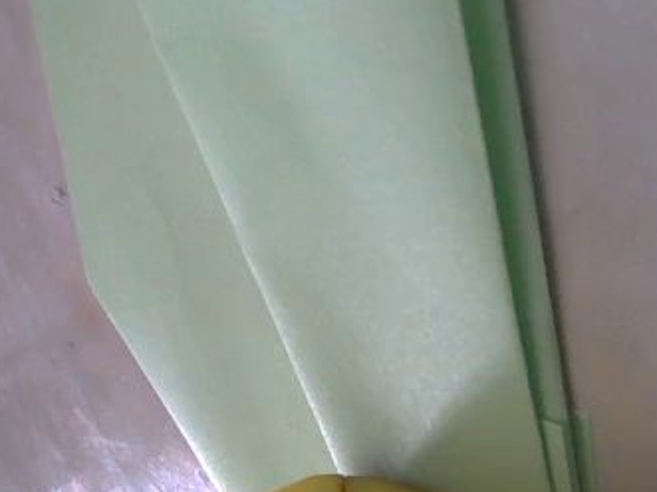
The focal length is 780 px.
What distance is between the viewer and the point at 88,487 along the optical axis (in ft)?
0.60

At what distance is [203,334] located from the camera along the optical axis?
11.9 centimetres

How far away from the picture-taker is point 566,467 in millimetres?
71

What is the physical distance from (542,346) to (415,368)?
17mm

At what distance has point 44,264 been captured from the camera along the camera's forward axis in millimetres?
166

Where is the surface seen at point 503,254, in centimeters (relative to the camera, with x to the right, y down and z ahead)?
(1.6, 0.1, 7.0)

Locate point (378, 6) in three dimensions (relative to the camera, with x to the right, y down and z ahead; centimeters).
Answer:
(0.5, -2.2, 7.3)

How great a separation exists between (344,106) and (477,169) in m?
0.02

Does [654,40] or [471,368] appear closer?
[654,40]

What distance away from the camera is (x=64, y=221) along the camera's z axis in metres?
0.15

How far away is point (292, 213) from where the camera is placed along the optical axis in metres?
0.09

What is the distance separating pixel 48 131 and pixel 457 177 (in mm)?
98

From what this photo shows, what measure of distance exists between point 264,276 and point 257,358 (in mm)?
14

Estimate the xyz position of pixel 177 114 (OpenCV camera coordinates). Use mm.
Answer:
(-21, -18, 106)

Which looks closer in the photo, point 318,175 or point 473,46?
point 473,46

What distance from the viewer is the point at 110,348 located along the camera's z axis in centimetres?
14.9

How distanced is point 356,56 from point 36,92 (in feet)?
0.29

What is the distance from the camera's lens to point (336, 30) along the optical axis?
0.08 metres

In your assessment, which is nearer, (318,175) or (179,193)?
(318,175)

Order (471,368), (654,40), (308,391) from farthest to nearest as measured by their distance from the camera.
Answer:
(308,391), (471,368), (654,40)

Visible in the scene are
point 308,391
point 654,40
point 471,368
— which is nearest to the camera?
point 654,40

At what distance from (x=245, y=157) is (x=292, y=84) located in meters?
0.01

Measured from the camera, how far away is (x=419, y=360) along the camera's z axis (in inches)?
3.24
